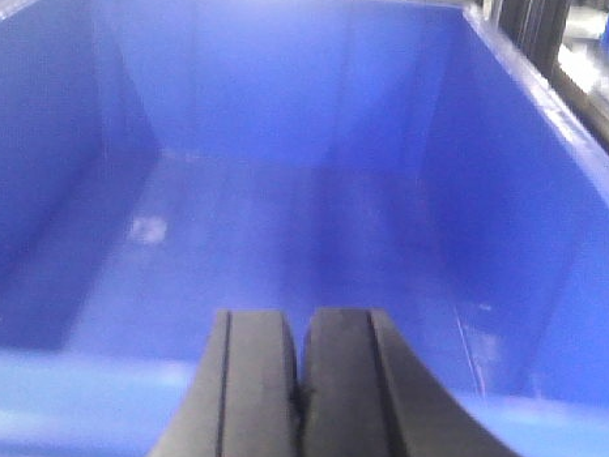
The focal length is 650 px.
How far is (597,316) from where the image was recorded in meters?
0.275

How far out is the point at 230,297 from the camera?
0.446 metres

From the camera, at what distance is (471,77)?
487mm

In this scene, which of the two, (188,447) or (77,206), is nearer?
(188,447)

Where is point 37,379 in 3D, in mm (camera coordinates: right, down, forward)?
(-66, 37, 165)

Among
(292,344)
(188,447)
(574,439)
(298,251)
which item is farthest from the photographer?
(298,251)

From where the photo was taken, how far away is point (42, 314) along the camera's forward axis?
1.367 feet

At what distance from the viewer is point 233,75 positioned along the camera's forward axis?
57.3cm

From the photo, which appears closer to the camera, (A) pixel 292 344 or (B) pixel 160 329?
(A) pixel 292 344

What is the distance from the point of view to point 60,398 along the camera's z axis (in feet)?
0.537

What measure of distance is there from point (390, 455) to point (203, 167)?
533mm

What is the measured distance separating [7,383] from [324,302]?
0.299 metres

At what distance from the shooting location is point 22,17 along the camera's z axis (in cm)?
42.5

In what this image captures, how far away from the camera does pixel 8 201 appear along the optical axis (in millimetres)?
432

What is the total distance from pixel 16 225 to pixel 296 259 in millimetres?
197

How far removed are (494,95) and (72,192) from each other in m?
0.342

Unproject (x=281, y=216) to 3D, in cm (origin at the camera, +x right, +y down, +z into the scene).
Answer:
(-1.9, -1.0, 53.7)

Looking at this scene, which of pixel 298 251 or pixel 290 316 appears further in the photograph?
pixel 298 251

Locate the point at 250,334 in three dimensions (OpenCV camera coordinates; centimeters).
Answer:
(-0.8, 1.6, 10.2)

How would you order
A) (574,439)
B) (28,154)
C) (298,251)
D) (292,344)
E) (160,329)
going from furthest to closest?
(298,251), (28,154), (160,329), (574,439), (292,344)

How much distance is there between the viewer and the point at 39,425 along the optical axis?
0.528 feet

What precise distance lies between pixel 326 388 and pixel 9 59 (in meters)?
0.396

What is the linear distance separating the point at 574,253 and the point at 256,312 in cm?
23.1
